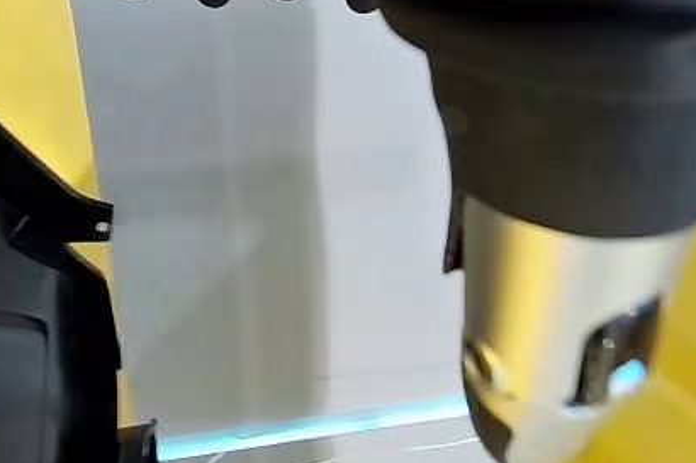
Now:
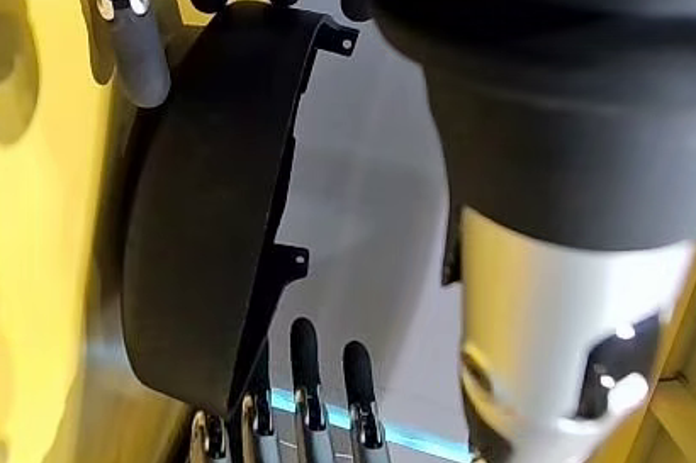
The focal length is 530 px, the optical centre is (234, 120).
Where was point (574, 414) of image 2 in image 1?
on the gripper
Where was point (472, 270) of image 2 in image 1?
on the gripper
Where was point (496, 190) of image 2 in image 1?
on the gripper
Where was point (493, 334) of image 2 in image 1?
on the gripper
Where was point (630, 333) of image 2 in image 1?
on the gripper
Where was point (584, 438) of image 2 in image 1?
on the gripper
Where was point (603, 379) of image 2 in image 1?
on the gripper
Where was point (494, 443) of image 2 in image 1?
on the gripper
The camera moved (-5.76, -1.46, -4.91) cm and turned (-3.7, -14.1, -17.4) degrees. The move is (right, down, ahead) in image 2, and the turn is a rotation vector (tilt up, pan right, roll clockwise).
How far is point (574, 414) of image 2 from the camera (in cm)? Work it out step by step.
Same point in image 1: it moves with the camera, so can't triangulate
Estimated depth ≈ 7.1 cm
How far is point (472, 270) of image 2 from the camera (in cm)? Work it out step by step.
Same point in image 1: it moves with the camera, so can't triangulate
Estimated depth ≈ 7.0 cm
